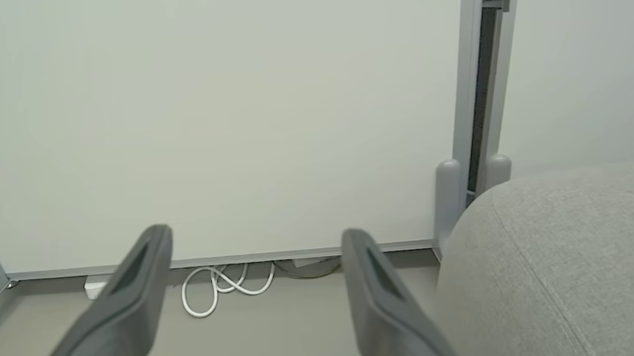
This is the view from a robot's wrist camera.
**Question:** Tell me how far into the scene the point at (x=291, y=349) sits, measured from the camera. In inches, please. Reply in plain English.
**Answer:** Close to 28 in.

**Question:** What depth would a depth sensor at the camera report for the point at (x=245, y=155) in inches? Reply in plain English.
**Answer:** About 29 in from the camera.

**Question:** What distance is the point at (x=480, y=289) from the camera at in inches? Reply in plain English.
**Answer:** Around 16 in.

